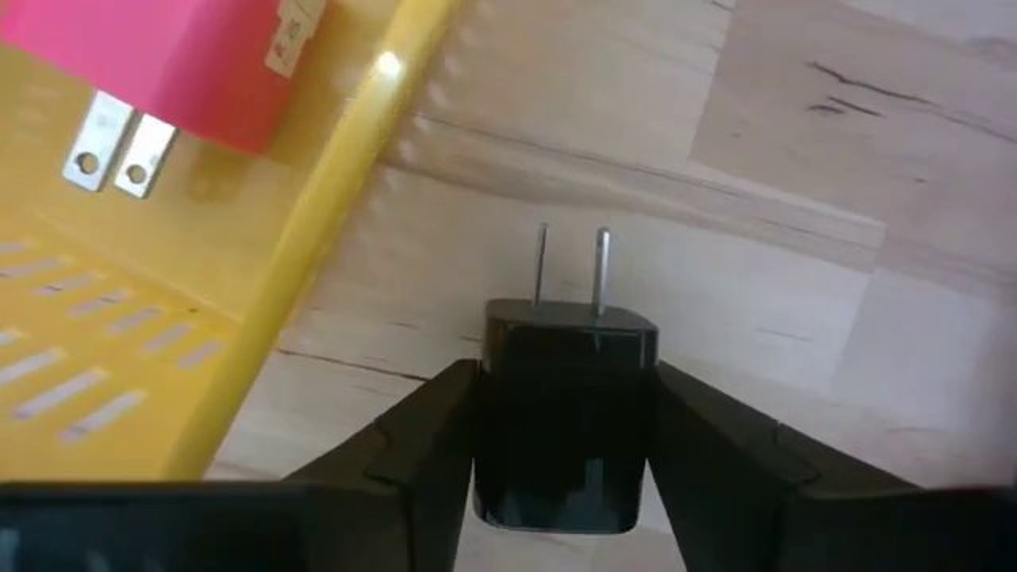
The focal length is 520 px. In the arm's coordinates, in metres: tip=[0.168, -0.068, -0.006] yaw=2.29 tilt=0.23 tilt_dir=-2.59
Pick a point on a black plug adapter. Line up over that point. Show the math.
Black plug adapter: at (564, 399)
Going straight down, the gripper lands at: (559, 377)
Error right in the image ≈ -0.001 m
Error up in the image ≈ 0.000 m
Image right, in the arm's axes = (cos(yaw), sin(yaw)) = (cos(2.29), sin(2.29)) = (-0.659, 0.752)
Image up, in the arm's axes = (-sin(yaw), cos(yaw)) = (-0.752, -0.659)
Move = error right × image right + error up × image up = -0.001 × (-0.659, 0.752) + 0.000 × (-0.752, -0.659) = (0.001, -0.001) m
Goal = tip + move = (0.168, -0.068) + (0.001, -0.001) = (0.169, -0.069) m
Length of the move = √(0.001² + (-0.001)²) = 0.001 m
Already lined up (within 0.02 m)? 0.001 < 0.02, so yes
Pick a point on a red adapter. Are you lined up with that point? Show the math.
Red adapter: at (208, 48)
Going straight down, the gripper lands at: (559, 377)
Error right in the image ≈ -0.058 m
Error up in the image ≈ 0.059 m
Image right, in the arm's axes = (cos(yaw), sin(yaw)) = (cos(2.29), sin(2.29)) = (-0.659, 0.752)
Image up, in the arm's axes = (-sin(yaw), cos(yaw)) = (-0.752, -0.659)
Move = error right × image right + error up × image up = -0.058 × (-0.659, 0.752) + 0.059 × (-0.752, -0.659) = (-0.006, -0.082) m
Goal = tip + move = (0.168, -0.068) + (-0.006, -0.082) = (0.162, -0.150) m
Length of the move = √((-0.006)² + (-0.082)²) = 0.082 m
Lined up (within 0.02 m)? 0.082 ≥ 0.02, so no
